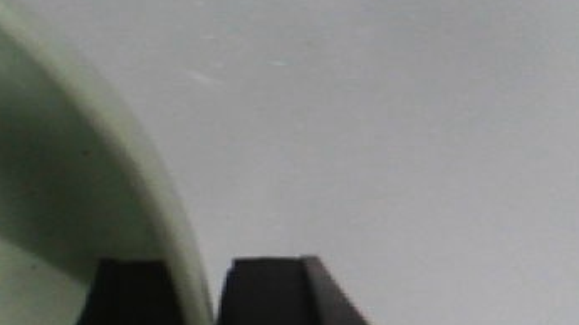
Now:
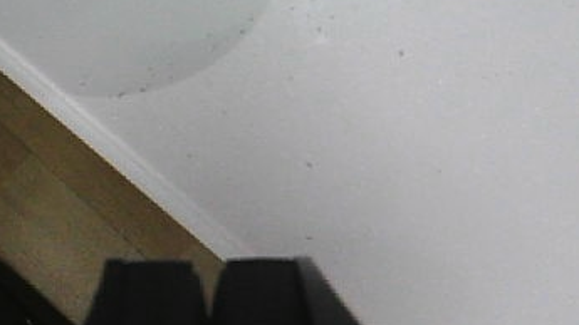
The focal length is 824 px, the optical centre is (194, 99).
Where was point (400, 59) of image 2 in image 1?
out of view
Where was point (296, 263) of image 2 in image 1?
on the gripper
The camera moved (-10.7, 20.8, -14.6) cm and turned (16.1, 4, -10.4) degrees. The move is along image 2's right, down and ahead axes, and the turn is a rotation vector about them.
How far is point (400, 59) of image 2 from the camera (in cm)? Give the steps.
Match in image 1: out of view, so can't triangulate
Depth ~ 33.7 cm
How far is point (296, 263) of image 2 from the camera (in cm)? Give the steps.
Match in image 1: it moves with the camera, so can't triangulate
Depth ~ 11.1 cm
